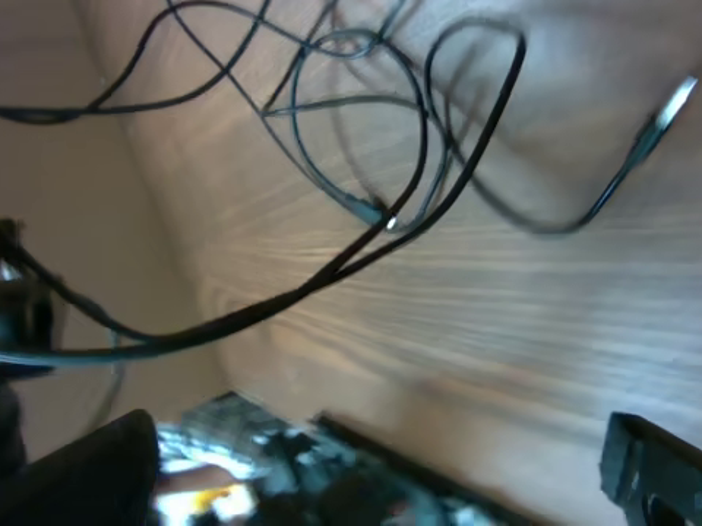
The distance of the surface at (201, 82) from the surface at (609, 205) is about forty-five centimetres.
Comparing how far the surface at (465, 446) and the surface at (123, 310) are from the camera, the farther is the surface at (123, 310).
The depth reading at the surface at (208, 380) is ninety-four centimetres.
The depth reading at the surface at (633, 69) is eighteen centimetres.
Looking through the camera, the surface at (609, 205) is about twenty centimetres away.
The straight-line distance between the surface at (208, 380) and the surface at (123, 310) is twenty-one centimetres.
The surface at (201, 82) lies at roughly fifty-two centimetres from the camera.
